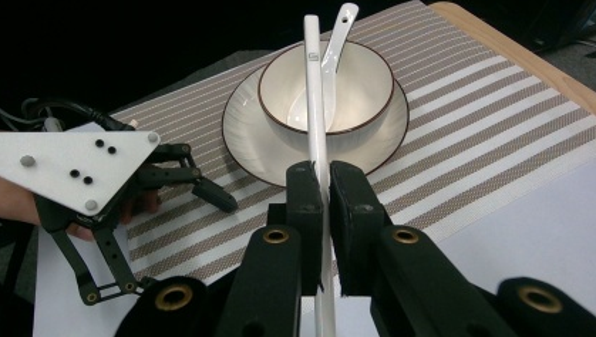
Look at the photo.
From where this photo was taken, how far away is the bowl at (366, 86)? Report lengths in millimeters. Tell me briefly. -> The bowl at (366, 86) sits about 290 mm away.
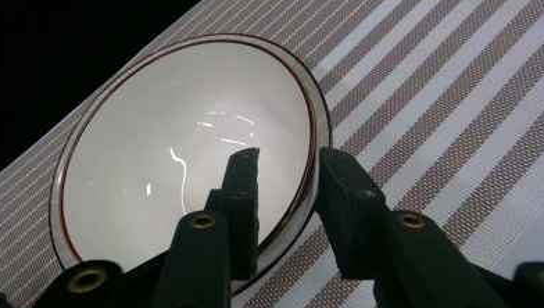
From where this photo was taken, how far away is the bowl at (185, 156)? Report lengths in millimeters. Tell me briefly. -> The bowl at (185, 156) sits about 188 mm away.
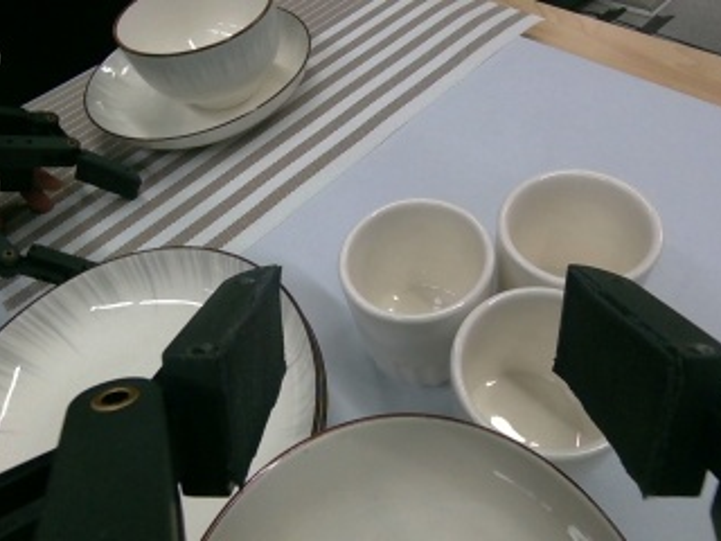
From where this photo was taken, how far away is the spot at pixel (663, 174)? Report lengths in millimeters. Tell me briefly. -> The spot at pixel (663, 174) sits about 288 mm away.
